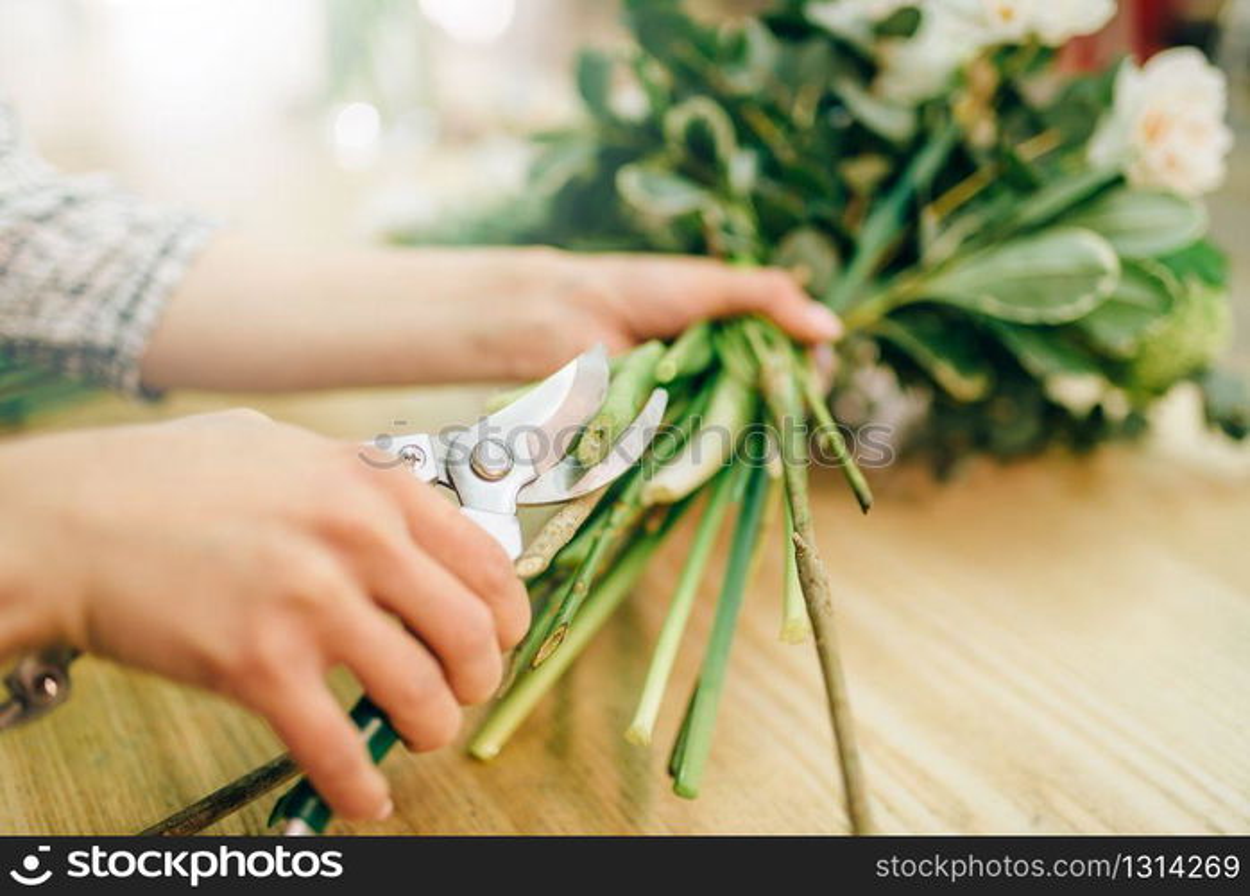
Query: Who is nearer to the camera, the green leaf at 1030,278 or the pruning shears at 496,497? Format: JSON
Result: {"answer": "pruning shears"}
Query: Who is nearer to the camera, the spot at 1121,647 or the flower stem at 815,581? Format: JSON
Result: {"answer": "flower stem at 815,581"}
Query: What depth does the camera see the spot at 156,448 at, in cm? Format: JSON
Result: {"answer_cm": 39.3}
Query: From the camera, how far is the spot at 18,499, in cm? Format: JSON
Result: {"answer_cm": 38.2}
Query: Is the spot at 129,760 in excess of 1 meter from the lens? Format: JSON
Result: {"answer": false}
